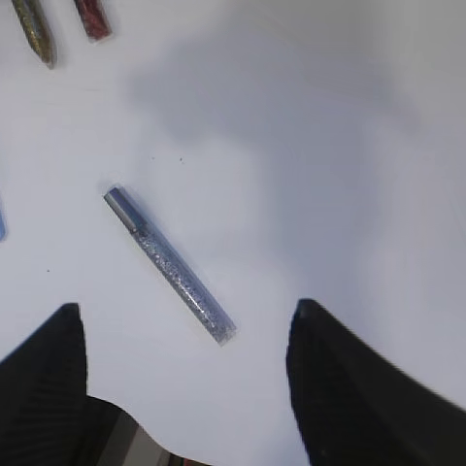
| width across the silver glitter glue stick located at (181, 277) (metres) | 0.017 |
| lens-to-silver glitter glue stick located at (181, 277) distance (metres) | 0.320 |
